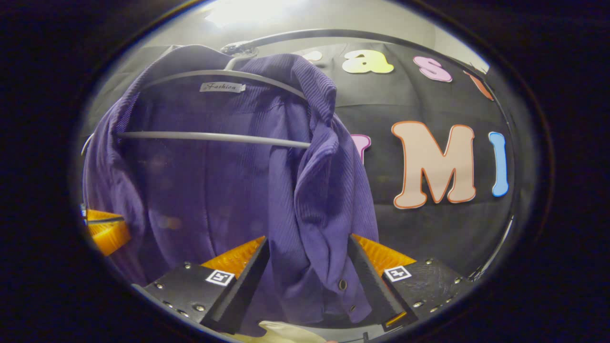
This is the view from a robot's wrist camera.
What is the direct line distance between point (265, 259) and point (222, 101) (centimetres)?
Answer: about 18.8 centimetres
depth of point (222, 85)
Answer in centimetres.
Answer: about 12.2 centimetres
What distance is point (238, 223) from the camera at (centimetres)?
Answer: about 14.3 centimetres
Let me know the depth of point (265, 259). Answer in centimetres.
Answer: about 11.5 centimetres
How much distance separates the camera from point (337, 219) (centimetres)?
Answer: about 14.4 centimetres
